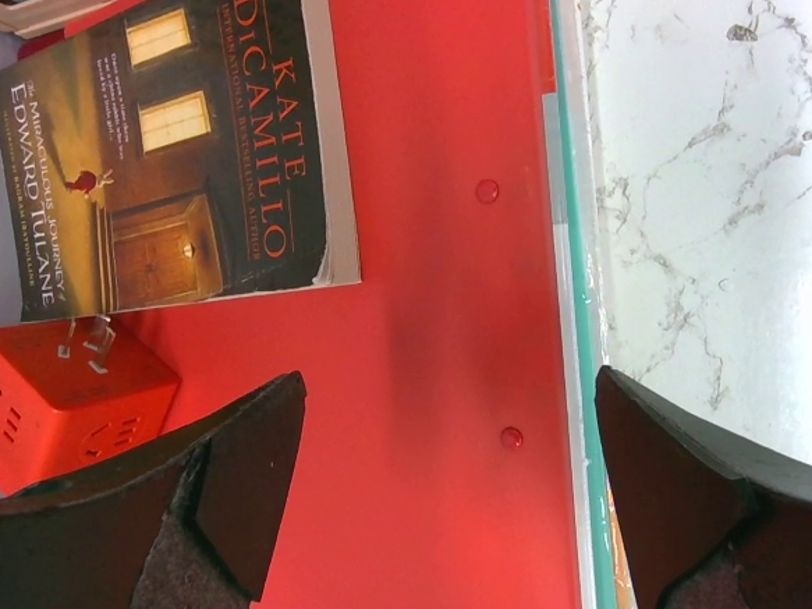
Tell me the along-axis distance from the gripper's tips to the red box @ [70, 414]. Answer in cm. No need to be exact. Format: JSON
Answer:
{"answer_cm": 3}
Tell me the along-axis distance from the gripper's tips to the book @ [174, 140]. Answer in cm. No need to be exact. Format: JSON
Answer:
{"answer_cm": 12}
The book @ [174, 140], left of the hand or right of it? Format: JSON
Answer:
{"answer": "left"}
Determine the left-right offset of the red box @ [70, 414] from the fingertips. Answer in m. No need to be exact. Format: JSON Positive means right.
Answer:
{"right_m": -0.15}
